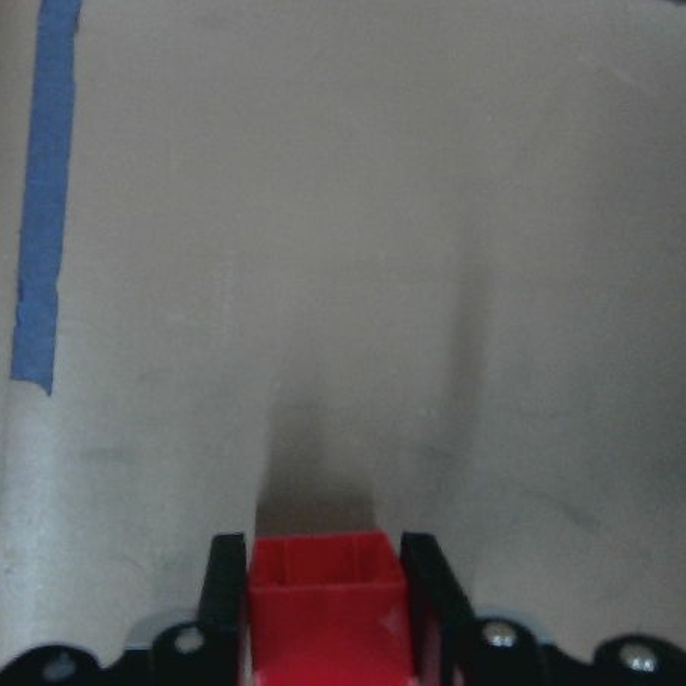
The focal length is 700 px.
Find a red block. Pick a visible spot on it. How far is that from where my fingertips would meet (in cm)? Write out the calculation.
Where the fingertips would meet: at (322, 576), depth ~ 16.0 cm
Red block: at (330, 599), depth ~ 13.5 cm
Ahead = object depth - fingertip depth = 13.5 - 16.0 = -2.5 cm
Right of the fingertips ~ 0.0 cm
Down from the fingertips ~ -0.5 cm
Total distance = sqrt(ahead**2 + right**2 + down**2) = sqrt((-2.5)**2 + 0.0**2 + (-0.5)**2) = 2.5 cm
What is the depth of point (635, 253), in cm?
16.3
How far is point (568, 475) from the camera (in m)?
0.16
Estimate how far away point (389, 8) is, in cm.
16.3
